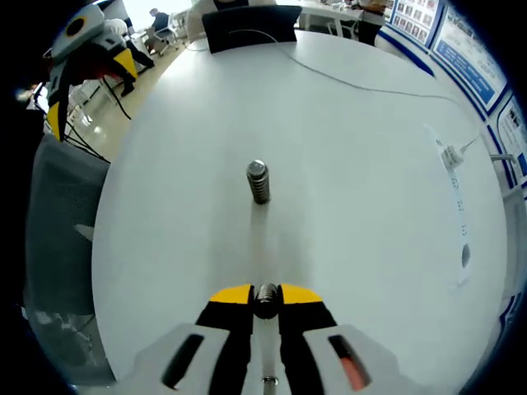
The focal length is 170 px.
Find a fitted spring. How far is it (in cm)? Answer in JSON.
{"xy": [258, 191], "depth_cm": 13.6}
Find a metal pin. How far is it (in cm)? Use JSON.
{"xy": [267, 301], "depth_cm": 8.7}
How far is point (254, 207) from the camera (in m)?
0.17
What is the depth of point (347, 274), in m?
0.14
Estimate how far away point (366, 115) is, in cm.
20.1
